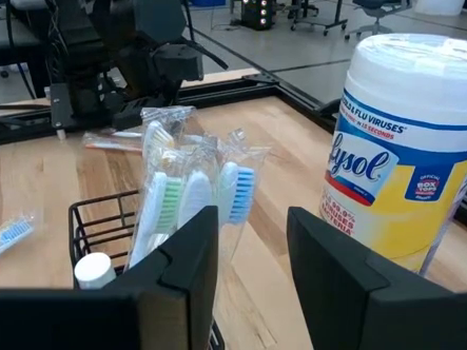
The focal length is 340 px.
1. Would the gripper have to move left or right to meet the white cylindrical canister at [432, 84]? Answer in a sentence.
To grasp the white cylindrical canister at [432, 84], the jaws have to slide right.
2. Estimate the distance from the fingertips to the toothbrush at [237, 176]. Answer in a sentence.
The Euclidean distance from the gripper fingertips to the toothbrush at [237, 176] is 4.7 cm.
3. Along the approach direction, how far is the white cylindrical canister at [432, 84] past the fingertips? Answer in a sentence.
Measured along the approach axis, the fingertips are short of the white cylindrical canister at [432, 84] by 11.2 cm.
